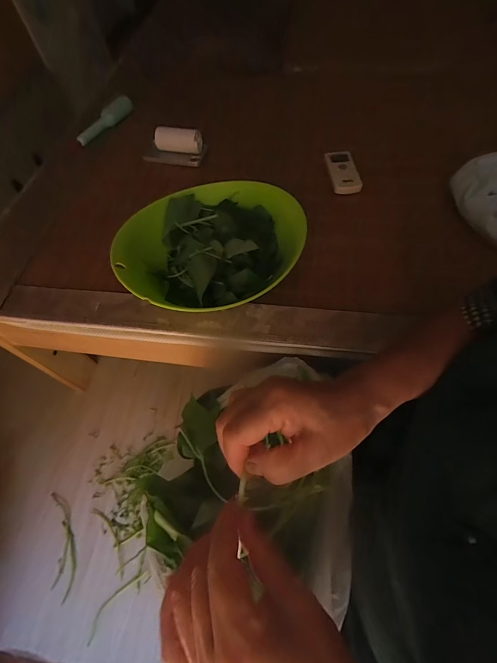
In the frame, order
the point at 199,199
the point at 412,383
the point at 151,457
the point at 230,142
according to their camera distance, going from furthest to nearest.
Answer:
the point at 151,457, the point at 230,142, the point at 199,199, the point at 412,383

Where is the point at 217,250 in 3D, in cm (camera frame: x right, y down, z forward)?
(-4.7, -12.2, 46.1)

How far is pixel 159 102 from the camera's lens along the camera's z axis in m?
0.818

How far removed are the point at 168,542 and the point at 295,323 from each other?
0.327 m

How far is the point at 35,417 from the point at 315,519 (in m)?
1.063

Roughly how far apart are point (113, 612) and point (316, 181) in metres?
1.089

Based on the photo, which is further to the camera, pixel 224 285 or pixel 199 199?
pixel 199 199

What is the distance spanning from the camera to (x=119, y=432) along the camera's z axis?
0.903 m

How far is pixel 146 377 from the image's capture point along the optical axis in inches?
37.46

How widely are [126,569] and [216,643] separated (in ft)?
2.452

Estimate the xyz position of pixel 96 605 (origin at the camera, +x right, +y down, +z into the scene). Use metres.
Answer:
(-0.358, 0.643, 0.718)

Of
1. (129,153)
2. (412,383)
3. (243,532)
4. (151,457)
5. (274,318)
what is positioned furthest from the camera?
(151,457)

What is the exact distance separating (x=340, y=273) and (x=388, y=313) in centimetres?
11.3

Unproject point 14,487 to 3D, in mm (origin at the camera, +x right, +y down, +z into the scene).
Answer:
(-709, 473, 926)

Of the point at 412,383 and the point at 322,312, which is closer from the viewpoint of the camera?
the point at 412,383

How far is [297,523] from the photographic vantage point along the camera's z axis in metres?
0.327

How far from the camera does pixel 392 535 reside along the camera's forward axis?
0.271 meters

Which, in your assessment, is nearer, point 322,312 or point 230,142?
point 322,312

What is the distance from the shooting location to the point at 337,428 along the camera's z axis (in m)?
0.217

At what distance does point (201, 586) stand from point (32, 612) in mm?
880

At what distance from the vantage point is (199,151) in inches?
28.22

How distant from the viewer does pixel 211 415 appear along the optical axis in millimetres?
433

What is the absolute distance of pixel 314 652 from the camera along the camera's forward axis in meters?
0.162
